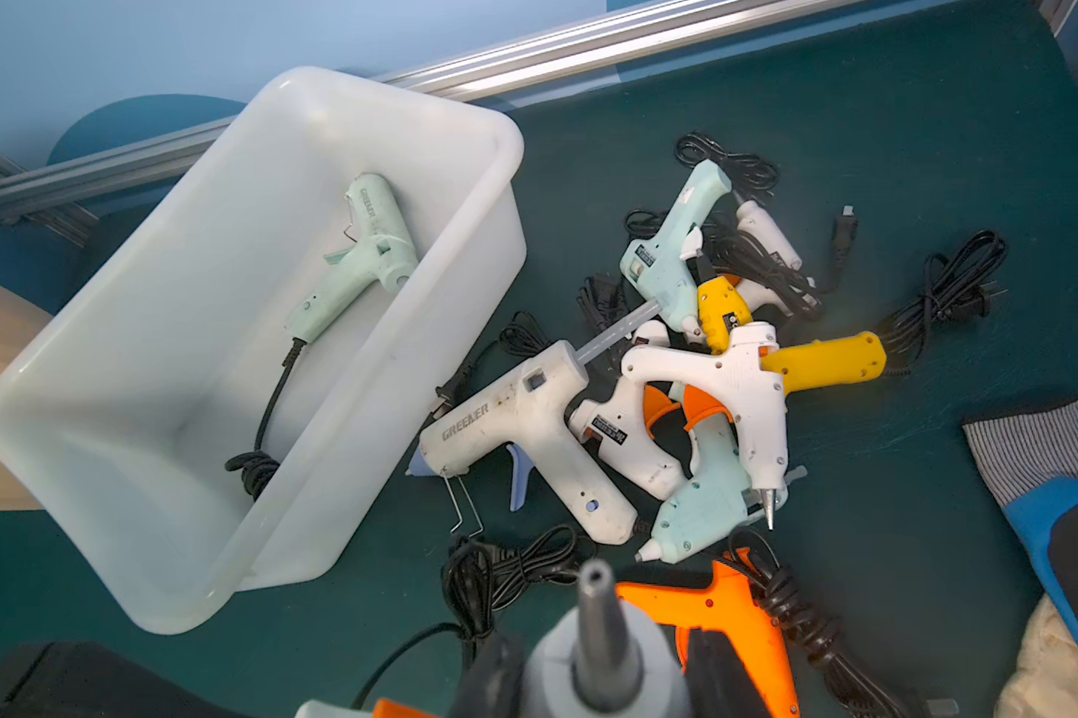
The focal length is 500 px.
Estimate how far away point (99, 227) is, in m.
0.672
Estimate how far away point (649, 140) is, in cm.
52.2
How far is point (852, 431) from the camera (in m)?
0.365
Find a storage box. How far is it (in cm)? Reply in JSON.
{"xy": [119, 411], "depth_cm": 45.5}
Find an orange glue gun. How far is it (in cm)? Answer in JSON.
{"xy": [717, 608], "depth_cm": 32.4}
